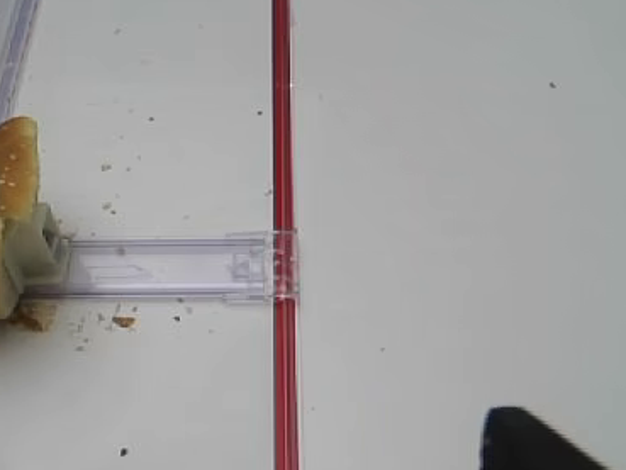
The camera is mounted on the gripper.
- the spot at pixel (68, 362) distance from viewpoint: 0.37 m
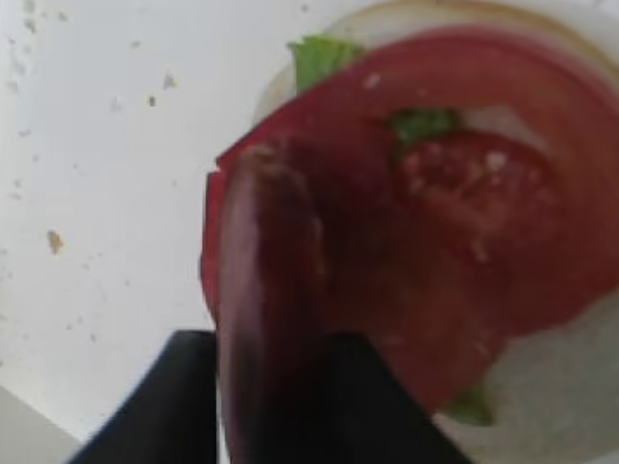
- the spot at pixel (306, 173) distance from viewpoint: 0.16 m
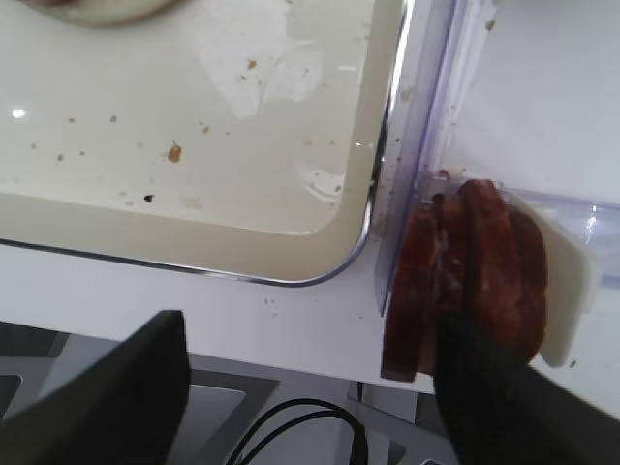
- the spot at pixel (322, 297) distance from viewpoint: 0.21 m
